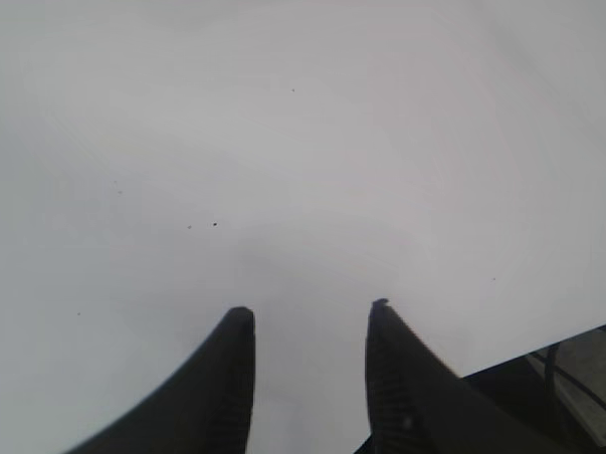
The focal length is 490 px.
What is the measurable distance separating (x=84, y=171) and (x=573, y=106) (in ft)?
0.877

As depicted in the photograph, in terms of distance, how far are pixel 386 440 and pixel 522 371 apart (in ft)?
0.861

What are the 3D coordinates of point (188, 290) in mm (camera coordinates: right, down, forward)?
(-59, 33, 257)

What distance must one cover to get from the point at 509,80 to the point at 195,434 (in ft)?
0.872

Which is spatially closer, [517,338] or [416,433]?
[416,433]

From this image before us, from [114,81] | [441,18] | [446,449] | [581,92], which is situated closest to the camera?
[446,449]

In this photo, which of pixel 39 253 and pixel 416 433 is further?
pixel 39 253

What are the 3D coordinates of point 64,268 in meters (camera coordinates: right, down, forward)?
(-0.116, 0.020, 0.244)

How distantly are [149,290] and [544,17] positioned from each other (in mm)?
259

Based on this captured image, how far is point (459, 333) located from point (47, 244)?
0.228m

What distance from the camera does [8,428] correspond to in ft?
0.820

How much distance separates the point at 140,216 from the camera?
0.247 m

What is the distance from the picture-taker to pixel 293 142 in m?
0.256

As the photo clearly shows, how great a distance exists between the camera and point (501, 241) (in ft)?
0.949

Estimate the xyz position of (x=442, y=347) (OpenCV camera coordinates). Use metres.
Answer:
(0.082, 0.070, 0.292)

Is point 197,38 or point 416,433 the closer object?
point 416,433

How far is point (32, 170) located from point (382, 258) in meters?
0.182

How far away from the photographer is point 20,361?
246 mm

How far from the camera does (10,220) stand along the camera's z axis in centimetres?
23.5

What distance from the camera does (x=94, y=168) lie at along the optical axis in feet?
0.784

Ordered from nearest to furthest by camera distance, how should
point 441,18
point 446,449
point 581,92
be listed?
point 446,449, point 441,18, point 581,92

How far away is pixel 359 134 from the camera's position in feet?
0.860

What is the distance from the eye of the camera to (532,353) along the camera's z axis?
0.311 meters
